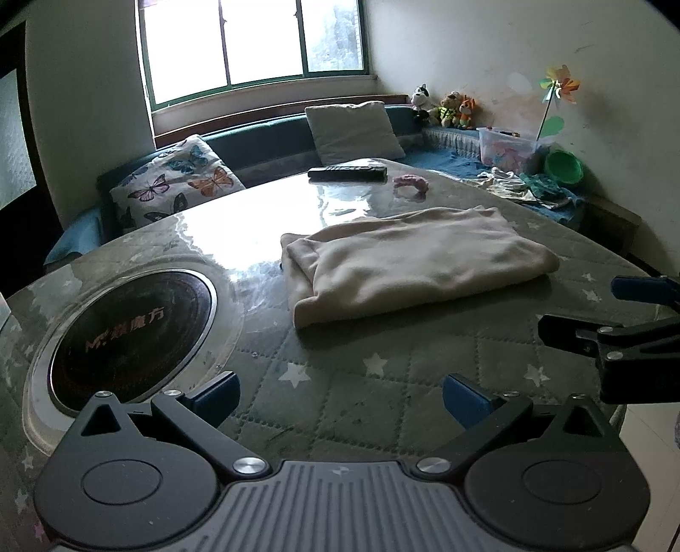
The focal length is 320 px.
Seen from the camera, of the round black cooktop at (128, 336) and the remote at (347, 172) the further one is the remote.
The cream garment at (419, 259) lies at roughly 0.302 metres from the camera.
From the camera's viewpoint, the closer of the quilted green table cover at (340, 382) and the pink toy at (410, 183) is the quilted green table cover.
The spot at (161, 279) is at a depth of 0.371 metres.
